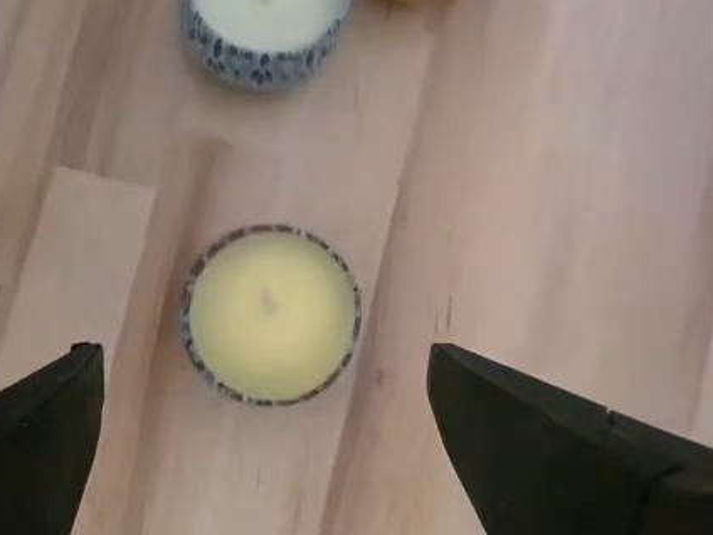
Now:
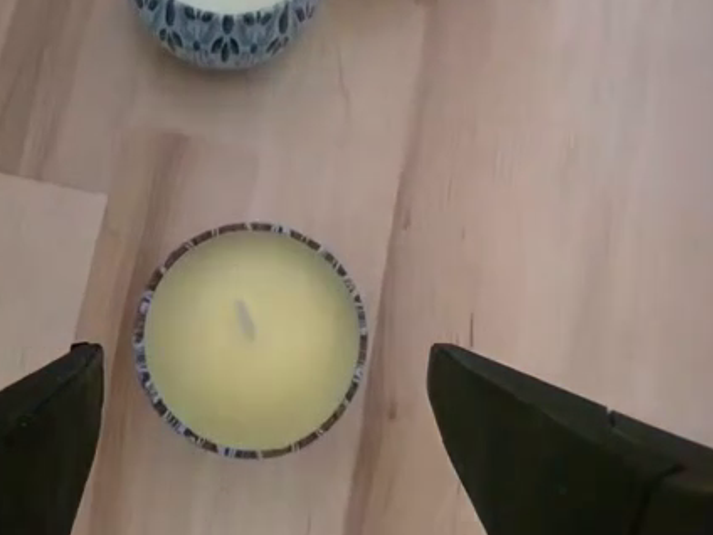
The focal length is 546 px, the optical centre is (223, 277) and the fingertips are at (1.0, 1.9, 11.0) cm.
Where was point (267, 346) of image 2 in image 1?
[283, 324]
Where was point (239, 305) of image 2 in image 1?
[263, 292]
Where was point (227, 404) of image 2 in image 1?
[250, 365]
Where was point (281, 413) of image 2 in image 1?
[291, 373]
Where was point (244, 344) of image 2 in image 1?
[265, 321]
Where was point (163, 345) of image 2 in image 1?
[204, 320]
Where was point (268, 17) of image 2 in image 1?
[297, 56]
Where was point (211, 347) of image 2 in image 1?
[239, 323]
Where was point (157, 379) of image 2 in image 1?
[198, 345]
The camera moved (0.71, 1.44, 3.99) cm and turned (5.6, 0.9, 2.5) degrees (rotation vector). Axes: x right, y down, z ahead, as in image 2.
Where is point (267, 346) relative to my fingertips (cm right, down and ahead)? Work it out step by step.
Match in image 1: (283, 324)
Lens distortion: small
Corrected for the turn = (283, 324) rotated by (-5.6, -0.9, -2.5) degrees = (278, 376)
Shift in y = 376 - 346 = 30 px
Pixels from centre = 376 - 277 = 99 px
Depth = (focal length * move down - pixels from centre * move ahead) / shift = (546 * 1.44 - 99 * 3.99) / 30 = (786.24 - 395.01) / 30 = 391.23 / 30 = 13.0 cm
Right of the camera = (x - centre x) * depth / focal length = (267 - 223) * 13.0 / 546 = 1.0 cm
Down from the camera = (y - centre y) * depth / focal length = (346 - 277) * 13.0 / 546 = 1.6 cm
From the fingertips = (right, down, depth) - fingertips = (1.0, 1.6, 13.0) - (1.0, 1.9, 11.0) = (0.0, -0.3, 2.0) cm
Would the fingertips close on that exact spot? no
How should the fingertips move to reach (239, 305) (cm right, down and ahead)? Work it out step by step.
Match in image 1: (263, 292)
Lens distortion: small
Corrected for the turn = (263, 292) rotated by (-5.6, -0.9, -2.5) degrees = (256, 344)
Shift in y = 344 - 305 = 39 px
Pixels from centre = 344 - 277 = 67 px
Depth = (focal length * move down - pixels from centre * move ahead) / shift = (546 * 1.44 - 67 * 3.99) / 39 = (786.24 - 267.33) / 39 = 518.91 / 39 = 13.3 cm
Right of the camera = (x - centre x) * depth / focal length = (239 - 223) * 13.3 / 546 = 0.4 cm
Down from the camera = (y - centre y) * depth / focal length = (305 - 277) * 13.3 / 546 = 0.7 cm
From the fingertips = (right, down, depth) - fingertips = (0.4, 0.7, 13.3) - (1.0, 1.9, 11.0) = (-0.6, -1.2, 2.3) cm
Would the fingertips close on that exact spot? no
